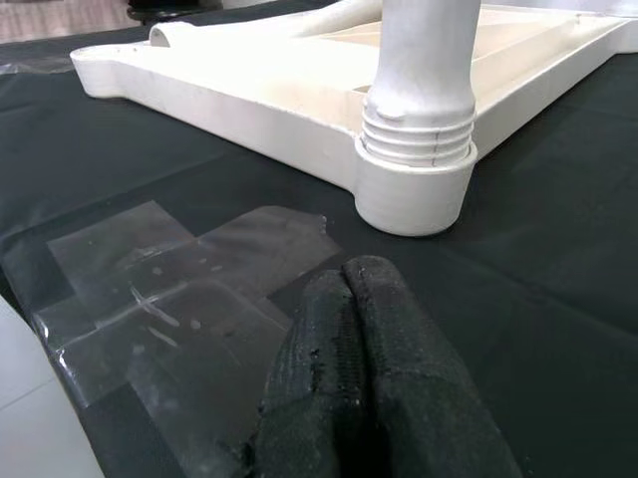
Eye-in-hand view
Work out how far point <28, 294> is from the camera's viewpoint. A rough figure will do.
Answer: About 15 cm
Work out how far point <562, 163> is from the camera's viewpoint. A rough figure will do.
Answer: About 24 cm
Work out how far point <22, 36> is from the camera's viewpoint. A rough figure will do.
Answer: About 105 cm
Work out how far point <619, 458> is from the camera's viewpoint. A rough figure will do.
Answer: About 10 cm
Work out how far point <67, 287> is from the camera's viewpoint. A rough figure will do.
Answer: About 16 cm
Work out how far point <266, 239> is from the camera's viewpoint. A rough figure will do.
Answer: About 18 cm
